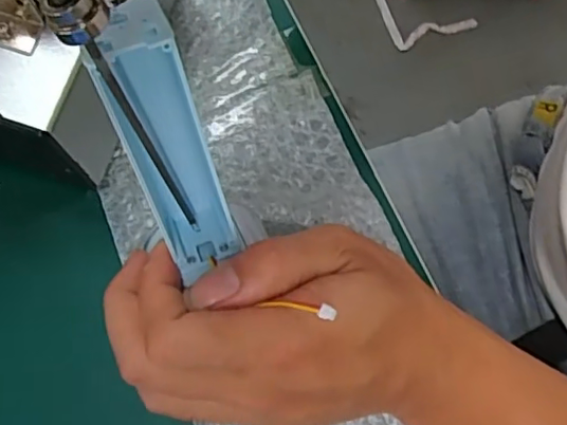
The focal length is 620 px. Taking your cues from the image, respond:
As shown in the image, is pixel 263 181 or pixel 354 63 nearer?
pixel 263 181

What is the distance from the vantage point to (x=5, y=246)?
306 millimetres

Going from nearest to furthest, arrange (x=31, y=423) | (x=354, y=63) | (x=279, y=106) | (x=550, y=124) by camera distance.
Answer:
(x=31, y=423)
(x=279, y=106)
(x=550, y=124)
(x=354, y=63)

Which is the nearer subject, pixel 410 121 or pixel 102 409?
pixel 102 409

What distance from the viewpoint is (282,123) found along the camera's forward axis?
1.054 ft

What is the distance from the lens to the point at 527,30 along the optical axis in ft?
3.819

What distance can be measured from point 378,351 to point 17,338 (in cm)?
17.7

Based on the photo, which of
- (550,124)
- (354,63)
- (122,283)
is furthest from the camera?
(354,63)

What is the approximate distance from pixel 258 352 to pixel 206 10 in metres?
0.202

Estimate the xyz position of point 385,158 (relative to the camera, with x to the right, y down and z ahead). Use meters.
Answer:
(0.080, -0.043, 0.492)

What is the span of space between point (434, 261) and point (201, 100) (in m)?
0.221

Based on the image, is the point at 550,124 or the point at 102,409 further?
the point at 550,124

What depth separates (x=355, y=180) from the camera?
0.311 m

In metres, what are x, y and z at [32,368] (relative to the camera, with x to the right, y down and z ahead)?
(-0.119, 0.074, 0.291)

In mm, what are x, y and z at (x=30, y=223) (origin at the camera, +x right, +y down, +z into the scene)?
(-127, 6, 307)

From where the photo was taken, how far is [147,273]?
22.0 centimetres

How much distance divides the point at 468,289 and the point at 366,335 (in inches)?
10.00

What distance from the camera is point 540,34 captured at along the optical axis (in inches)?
45.99

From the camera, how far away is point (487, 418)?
0.793 ft

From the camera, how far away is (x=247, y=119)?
12.64 inches

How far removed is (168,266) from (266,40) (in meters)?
0.162

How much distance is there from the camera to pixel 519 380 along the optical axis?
245mm
